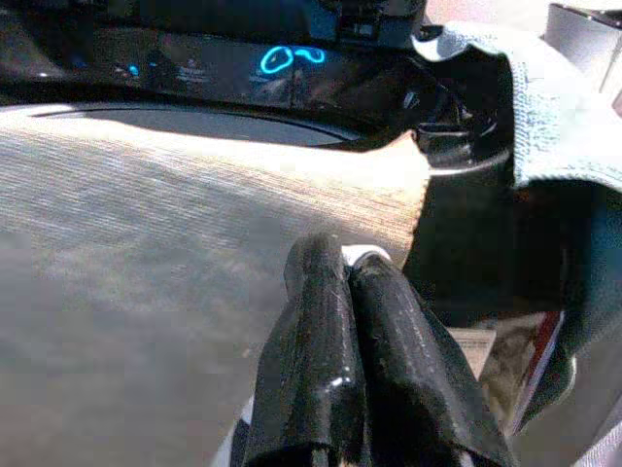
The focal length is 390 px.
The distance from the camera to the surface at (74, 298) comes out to 0.135 m.
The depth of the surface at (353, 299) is 0.080 m.
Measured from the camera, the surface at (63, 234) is 0.125 m away.
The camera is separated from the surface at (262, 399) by 0.060 m.
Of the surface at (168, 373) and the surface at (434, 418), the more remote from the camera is the surface at (168, 373).
